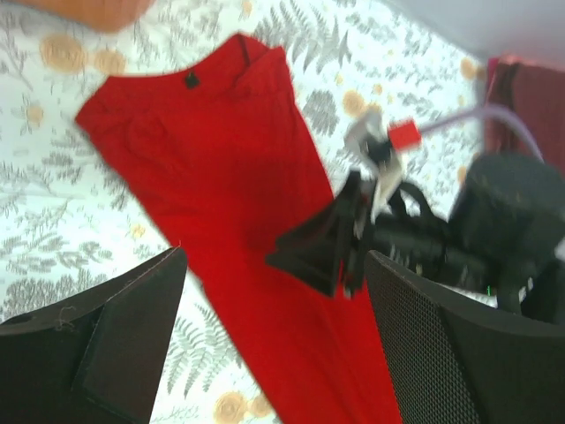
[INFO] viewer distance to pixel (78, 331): 7.1 centimeters
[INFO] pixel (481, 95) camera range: 64.0 centimeters
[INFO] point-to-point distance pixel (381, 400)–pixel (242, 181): 36.2 centimeters
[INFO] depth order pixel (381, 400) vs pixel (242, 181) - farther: pixel (381, 400)
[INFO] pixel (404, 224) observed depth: 28.2 centimeters
